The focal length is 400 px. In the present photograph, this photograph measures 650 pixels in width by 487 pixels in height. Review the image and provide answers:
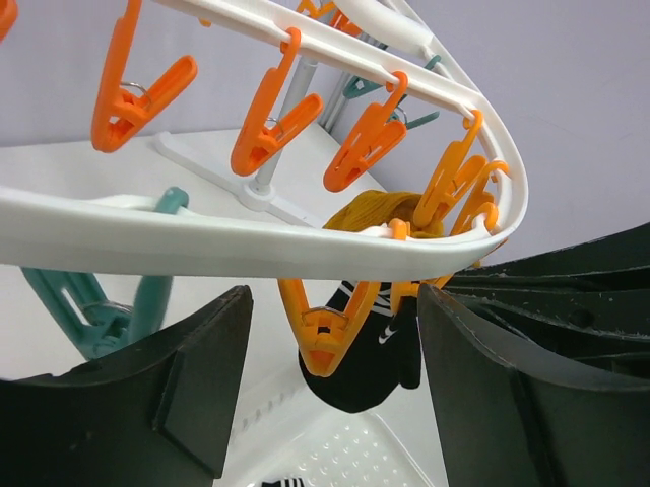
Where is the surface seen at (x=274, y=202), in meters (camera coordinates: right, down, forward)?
(-0.092, -0.069, 0.659)

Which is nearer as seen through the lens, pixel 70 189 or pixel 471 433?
pixel 471 433

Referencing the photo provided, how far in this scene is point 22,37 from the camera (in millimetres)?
462

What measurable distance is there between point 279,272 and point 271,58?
27.91 inches

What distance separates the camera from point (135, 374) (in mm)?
69

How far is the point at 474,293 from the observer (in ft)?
0.65

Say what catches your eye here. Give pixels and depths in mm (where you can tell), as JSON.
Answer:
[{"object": "bunched mustard sock", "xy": [371, 211], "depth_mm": 290}, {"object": "white oval hanger", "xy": [203, 249]}, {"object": "clipped black striped sock", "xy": [361, 370], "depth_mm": 225}]

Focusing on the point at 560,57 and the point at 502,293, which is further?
the point at 560,57

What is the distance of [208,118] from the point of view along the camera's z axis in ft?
2.39

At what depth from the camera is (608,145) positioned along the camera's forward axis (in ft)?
2.02

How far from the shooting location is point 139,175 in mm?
595

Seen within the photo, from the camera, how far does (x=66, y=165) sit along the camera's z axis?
0.55 m

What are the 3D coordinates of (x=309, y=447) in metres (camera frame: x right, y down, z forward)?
(-0.023, 0.223, 0.431)

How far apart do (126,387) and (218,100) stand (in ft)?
2.40

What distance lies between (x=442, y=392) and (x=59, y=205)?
0.356 feet

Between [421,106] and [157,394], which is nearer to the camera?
[157,394]

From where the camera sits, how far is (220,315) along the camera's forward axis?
0.11 meters

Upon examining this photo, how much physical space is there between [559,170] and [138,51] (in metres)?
0.69
